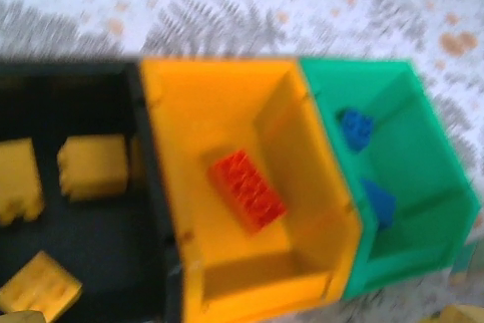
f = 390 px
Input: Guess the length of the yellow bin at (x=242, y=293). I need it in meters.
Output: I'd guess 0.181 meters.
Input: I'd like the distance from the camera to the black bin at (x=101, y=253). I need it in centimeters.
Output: Maybe 27.2 centimeters.
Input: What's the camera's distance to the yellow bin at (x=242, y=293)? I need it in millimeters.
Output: It's roughly 248 millimeters from the lens.
